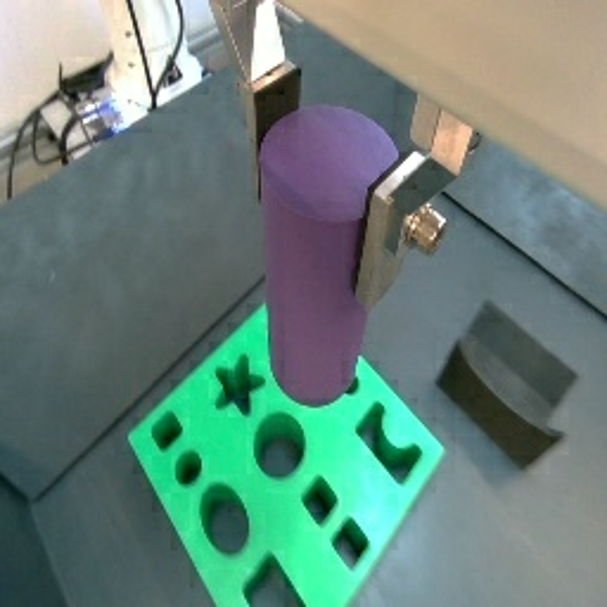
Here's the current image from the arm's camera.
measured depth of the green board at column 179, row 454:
370 mm
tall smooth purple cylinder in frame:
True
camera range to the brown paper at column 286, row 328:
Brown paper not visible
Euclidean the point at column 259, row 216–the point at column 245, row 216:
23 mm
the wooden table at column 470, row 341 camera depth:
Not in this picture
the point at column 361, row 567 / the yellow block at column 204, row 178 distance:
Not in the image
